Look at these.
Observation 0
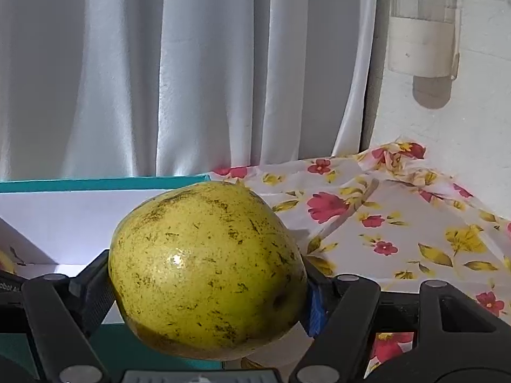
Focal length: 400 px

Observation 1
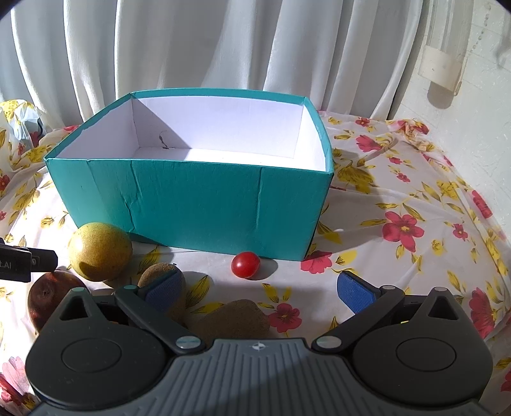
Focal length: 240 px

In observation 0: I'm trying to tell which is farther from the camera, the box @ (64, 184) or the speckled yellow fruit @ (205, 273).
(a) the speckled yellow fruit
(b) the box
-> b
